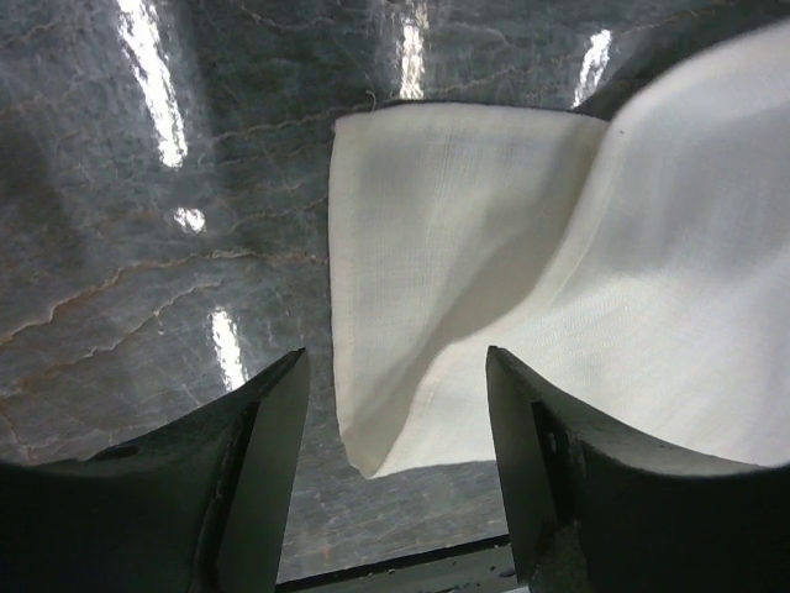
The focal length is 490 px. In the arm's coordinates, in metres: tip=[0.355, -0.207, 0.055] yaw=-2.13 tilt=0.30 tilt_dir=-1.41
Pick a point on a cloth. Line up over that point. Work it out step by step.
Cloth: at (615, 252)
Going straight down, the gripper lands at: (371, 277)
Gap right in the image ≈ 0.082 m
Gap up in the image ≈ 0.016 m
Image right, in the arm's axes = (cos(yaw), sin(yaw)) = (cos(-2.13), sin(-2.13)) = (-0.531, -0.848)
Image up, in the arm's axes = (-sin(yaw), cos(yaw)) = (0.848, -0.531)
Move = gap right * image right + gap up * image up = 0.082 * (-0.531, -0.848) + 0.016 * (0.848, -0.531) = (-0.030, -0.078) m
New position = tip + move = (0.355, -0.207) + (-0.030, -0.078) = (0.325, -0.285) m
Length of the move = sqrt((-0.030)^2 + (-0.078)^2) = 0.084 m
Lined up before the move (within 0.02 m)? 0.084 >= 0.02, so no
